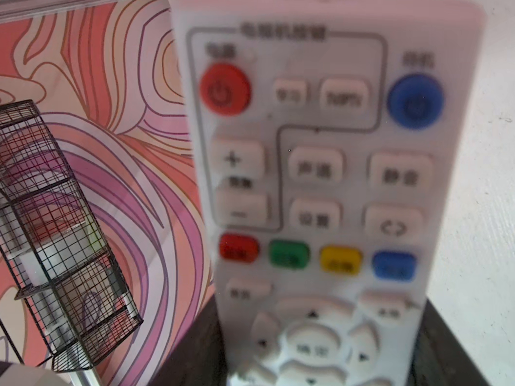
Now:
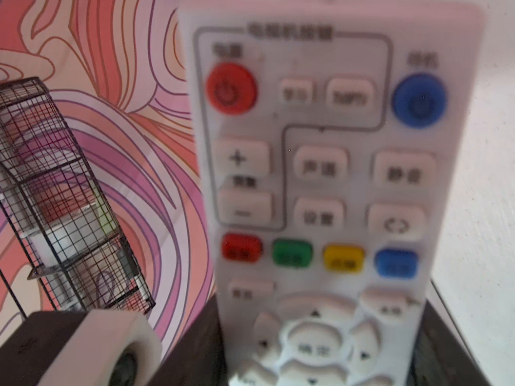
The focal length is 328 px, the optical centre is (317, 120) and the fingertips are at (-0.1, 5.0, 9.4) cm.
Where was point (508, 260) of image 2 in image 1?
[466, 251]
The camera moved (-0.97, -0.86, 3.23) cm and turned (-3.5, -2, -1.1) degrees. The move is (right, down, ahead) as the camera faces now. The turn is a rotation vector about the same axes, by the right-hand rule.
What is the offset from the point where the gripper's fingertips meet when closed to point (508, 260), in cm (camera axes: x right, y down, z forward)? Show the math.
Match in image 1: (466, 251)
Lens distortion: small
Corrected for the turn = (466, 251) rotated by (3.5, 2, 1.1) degrees = (474, 233)
Disparity in x = 474 - 508 = -34 px
Pixels from centre = 474 - 317 = 157 px
Depth = (focal length * move right - pixels from centre * move ahead) / disparity = (328 * (-0.97) - 157 * 3.23) / (-34) = (-318.16 - 507.11) / (-34) = -825.27 / (-34) = 24.3 cm
Right of the camera ≈ 14.3 cm
Down from the camera ≈ 9.7 cm
Offset = (right, down, depth) - fingertips = (14.3, 9.7, 24.3) - (-0.1, 5.0, 9.4) = (14.4, 4.7, 14.9) cm
Is that point where the fingertips would close? no
